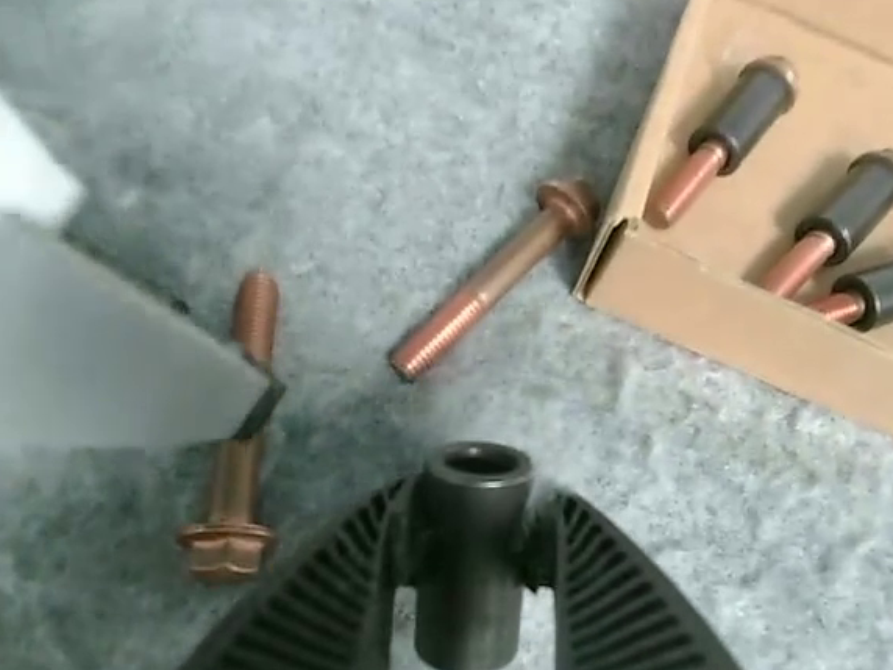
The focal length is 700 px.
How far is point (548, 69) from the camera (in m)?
0.234
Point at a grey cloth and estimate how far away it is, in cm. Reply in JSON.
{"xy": [347, 141], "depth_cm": 20.7}
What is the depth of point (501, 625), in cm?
11.8
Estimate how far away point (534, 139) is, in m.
0.221
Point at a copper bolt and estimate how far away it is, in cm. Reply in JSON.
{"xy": [569, 206], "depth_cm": 19.9}
